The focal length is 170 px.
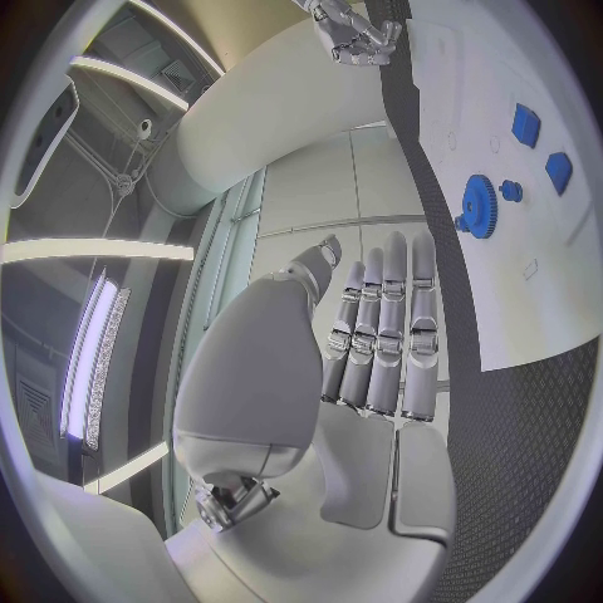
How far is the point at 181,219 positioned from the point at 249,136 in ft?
4.067

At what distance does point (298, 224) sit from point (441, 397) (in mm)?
1546

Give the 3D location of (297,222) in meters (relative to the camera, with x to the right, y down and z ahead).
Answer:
(-0.066, -0.597, 1.496)

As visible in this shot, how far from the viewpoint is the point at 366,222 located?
1237mm

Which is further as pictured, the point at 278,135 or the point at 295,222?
the point at 295,222

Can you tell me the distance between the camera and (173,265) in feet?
5.131

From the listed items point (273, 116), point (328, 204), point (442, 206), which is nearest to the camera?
point (442, 206)

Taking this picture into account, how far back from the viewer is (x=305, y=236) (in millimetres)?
1420

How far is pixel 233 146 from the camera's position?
3.766ft

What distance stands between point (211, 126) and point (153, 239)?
1.113 metres

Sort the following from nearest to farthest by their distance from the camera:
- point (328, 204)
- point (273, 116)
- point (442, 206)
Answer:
point (442, 206)
point (273, 116)
point (328, 204)

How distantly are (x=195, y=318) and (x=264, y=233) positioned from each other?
1007mm

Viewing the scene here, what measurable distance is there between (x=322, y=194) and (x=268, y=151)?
57.2 centimetres

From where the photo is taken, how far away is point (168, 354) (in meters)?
1.297

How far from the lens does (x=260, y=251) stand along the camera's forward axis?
158.2 centimetres

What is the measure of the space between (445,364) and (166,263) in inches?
100.60

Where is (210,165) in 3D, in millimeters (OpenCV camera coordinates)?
(-885, -1053, 1271)

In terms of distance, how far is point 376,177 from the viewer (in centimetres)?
126.4

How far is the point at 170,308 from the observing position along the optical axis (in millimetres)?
1463

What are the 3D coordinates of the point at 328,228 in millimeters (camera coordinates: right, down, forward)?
(198, -501, 1339)

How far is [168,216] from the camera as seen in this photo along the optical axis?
1509 mm

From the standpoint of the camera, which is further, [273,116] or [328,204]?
[328,204]

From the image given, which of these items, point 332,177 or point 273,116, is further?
point 332,177
